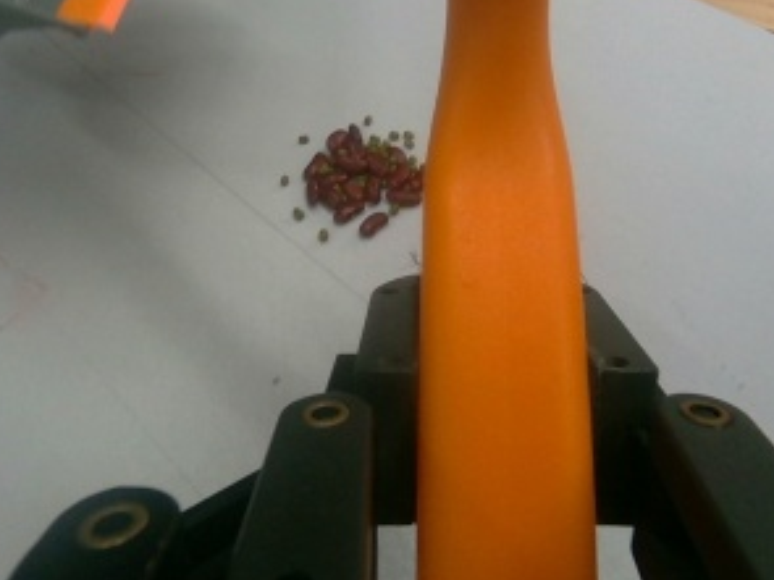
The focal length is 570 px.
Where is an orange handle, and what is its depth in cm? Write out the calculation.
Position in the image: (505, 429)
Edge pixels: (423, 291), (581, 291)
Size in pixels = 581 - 423 = 158 px
Physical size ~ 2.2 cm
Depth = focal length * physical size / size in pixels = 570 * 2.2 / 158 = 7.9 cm
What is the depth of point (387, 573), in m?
0.182
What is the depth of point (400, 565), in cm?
18.3
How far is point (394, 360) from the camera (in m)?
0.080
